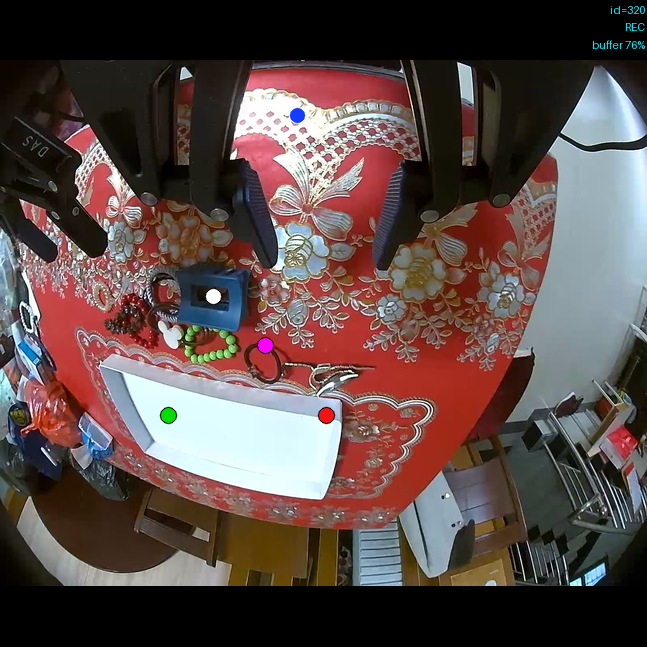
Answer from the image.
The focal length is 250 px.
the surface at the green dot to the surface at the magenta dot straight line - 23 centimeters
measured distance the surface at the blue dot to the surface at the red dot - 27 centimeters
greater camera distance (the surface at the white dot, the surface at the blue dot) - the surface at the white dot
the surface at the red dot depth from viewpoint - 24 centimeters
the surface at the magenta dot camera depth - 23 centimeters
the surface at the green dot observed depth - 30 centimeters
